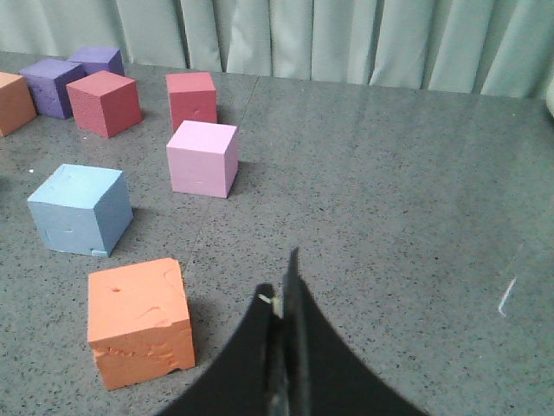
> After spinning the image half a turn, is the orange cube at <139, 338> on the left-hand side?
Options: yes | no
no
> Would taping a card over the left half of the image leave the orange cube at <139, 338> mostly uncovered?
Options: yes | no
no
